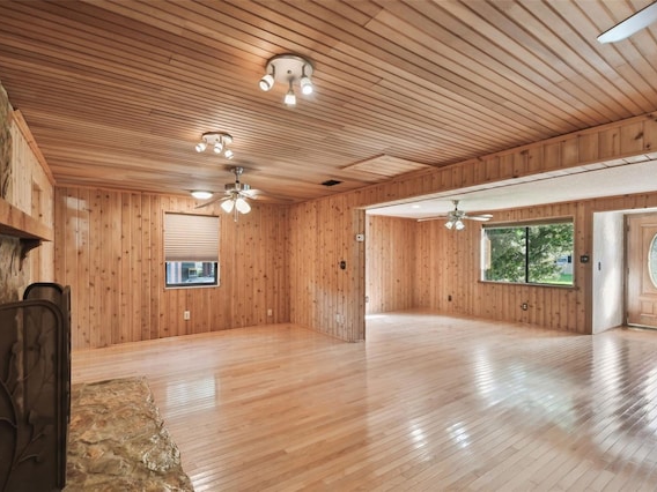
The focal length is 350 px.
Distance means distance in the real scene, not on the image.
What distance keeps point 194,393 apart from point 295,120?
2893 millimetres

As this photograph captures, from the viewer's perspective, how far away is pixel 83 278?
5341mm

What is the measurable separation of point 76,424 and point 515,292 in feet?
25.5

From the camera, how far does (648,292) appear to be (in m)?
6.68

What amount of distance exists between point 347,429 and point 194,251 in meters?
4.59

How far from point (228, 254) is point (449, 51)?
5.56m

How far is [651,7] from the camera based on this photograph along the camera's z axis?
157cm

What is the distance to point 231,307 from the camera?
668 centimetres

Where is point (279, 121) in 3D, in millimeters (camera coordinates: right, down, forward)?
(-411, -1037, 2884)

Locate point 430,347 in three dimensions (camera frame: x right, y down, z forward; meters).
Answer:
(1.59, 1.57, 5.38)

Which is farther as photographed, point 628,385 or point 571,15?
point 628,385

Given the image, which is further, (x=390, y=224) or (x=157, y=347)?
(x=390, y=224)

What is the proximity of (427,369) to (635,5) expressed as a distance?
3.81 metres

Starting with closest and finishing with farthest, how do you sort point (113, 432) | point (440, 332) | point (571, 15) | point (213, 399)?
point (571, 15) < point (113, 432) < point (213, 399) < point (440, 332)

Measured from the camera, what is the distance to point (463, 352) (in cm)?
507

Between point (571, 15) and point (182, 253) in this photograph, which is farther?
point (182, 253)

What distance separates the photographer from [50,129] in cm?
302

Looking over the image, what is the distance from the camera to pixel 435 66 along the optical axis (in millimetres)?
2071

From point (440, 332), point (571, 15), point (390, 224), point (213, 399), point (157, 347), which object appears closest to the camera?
point (571, 15)

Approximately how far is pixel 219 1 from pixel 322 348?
4.62 meters

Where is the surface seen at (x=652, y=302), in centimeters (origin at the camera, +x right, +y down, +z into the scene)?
(615, 106, 661)

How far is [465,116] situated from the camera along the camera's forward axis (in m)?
2.79

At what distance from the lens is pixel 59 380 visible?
1595 millimetres
